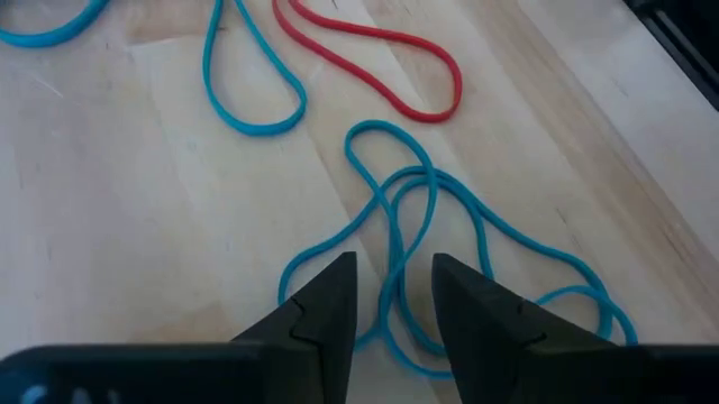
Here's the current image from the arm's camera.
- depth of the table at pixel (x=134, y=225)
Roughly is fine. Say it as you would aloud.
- ten centimetres
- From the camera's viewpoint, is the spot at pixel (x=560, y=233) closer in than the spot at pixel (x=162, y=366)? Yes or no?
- no
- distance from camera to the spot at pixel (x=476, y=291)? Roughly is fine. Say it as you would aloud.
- eight centimetres
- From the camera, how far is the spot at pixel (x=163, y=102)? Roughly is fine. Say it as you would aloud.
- twelve centimetres
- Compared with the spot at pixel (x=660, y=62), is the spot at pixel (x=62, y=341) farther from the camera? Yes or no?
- no
